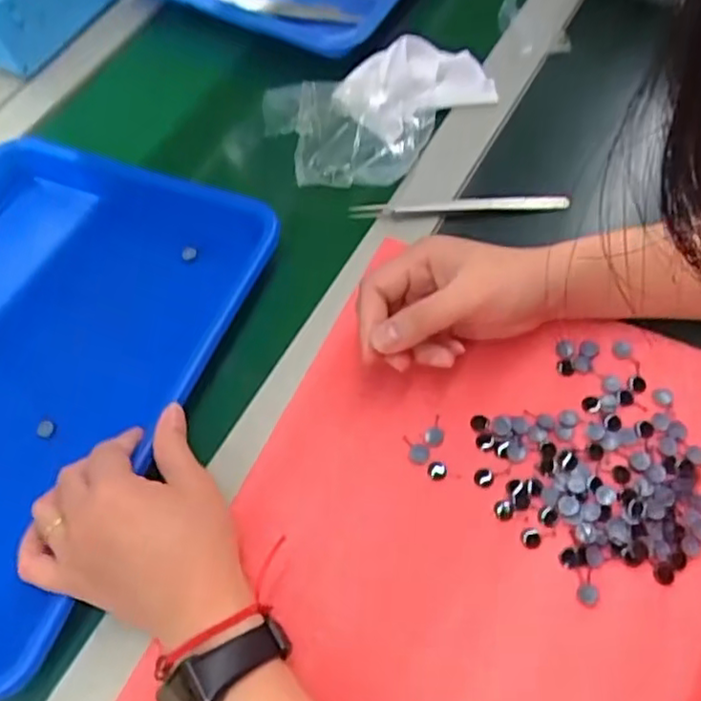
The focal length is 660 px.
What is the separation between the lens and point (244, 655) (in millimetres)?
298

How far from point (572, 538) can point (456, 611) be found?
0.074 metres

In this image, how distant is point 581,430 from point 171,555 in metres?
0.237

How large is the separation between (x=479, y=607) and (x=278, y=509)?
0.120m

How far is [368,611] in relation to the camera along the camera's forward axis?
0.348 meters

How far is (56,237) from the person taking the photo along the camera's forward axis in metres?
0.516

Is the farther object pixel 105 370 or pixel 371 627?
pixel 105 370

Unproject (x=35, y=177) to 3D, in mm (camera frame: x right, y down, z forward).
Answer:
(-248, -137, 524)

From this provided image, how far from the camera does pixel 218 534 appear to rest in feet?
1.083

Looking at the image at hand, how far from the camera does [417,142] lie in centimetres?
51.0

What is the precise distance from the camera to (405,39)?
0.543 metres

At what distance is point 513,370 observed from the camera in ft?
1.343

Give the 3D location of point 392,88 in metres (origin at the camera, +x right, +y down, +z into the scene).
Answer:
(0.034, -0.207, 0.525)

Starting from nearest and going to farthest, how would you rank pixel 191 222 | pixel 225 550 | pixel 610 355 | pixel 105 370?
1. pixel 225 550
2. pixel 610 355
3. pixel 191 222
4. pixel 105 370

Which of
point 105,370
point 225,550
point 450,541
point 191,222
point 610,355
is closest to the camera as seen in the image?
point 225,550

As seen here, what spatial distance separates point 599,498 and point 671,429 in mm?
62

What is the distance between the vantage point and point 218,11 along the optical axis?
62.7 cm

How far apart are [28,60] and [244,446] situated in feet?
1.382

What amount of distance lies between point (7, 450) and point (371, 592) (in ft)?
1.098

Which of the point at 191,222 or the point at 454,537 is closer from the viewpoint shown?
the point at 454,537

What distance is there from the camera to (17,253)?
1.695 feet

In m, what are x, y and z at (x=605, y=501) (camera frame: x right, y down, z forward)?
(0.140, 0.083, 0.365)

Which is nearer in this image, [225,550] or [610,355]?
[225,550]
